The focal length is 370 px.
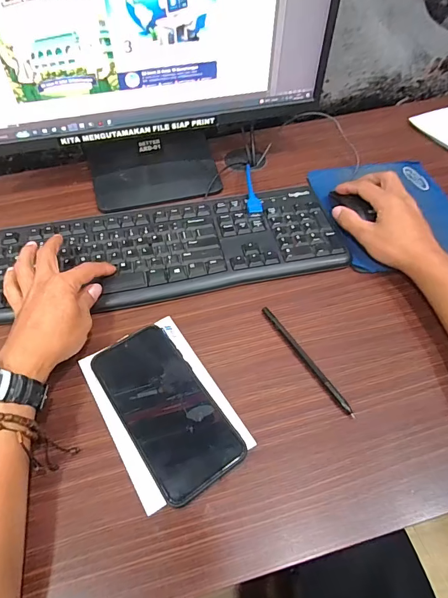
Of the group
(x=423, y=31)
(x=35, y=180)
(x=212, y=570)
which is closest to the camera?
(x=212, y=570)

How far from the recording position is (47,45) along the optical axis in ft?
1.346

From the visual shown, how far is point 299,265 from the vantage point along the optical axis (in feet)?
1.481

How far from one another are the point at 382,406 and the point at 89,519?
27.5cm

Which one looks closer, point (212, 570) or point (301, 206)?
point (212, 570)

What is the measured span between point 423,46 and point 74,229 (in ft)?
2.247

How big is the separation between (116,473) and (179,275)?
21.6cm

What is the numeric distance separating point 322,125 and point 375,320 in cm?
36.3

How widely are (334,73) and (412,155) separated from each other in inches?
8.12

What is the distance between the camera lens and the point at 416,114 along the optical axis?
70.0cm

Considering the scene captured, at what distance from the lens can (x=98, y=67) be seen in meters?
0.441

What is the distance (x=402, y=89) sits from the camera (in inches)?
29.11

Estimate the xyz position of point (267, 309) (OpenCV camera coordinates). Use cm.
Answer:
(4.6, 1.2, 41.8)

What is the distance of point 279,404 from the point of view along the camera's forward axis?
0.359 m

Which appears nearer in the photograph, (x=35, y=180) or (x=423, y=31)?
(x=35, y=180)

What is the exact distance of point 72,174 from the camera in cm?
59.3

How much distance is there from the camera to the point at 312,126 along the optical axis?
627 millimetres

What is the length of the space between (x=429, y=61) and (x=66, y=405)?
2.747ft

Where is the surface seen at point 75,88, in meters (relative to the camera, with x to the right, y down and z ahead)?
(-0.187, -0.263, 0.452)

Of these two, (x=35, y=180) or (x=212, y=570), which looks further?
(x=35, y=180)

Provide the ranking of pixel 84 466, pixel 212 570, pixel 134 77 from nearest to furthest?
pixel 212 570
pixel 84 466
pixel 134 77

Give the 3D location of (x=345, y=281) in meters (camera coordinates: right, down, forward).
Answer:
(0.141, -0.020, 0.452)

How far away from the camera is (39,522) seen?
29.0cm
